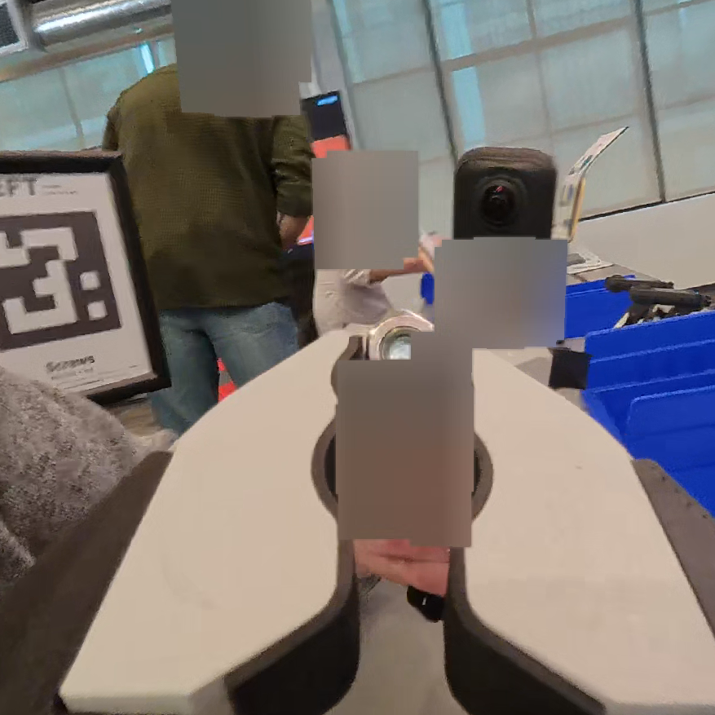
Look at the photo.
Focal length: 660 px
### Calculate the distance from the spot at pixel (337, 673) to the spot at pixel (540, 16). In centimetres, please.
558.6 cm

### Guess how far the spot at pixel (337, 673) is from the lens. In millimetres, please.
75 mm

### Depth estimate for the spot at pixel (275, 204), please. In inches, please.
63.2 in

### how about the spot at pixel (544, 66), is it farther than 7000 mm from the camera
nope

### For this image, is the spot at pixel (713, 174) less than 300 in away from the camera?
yep

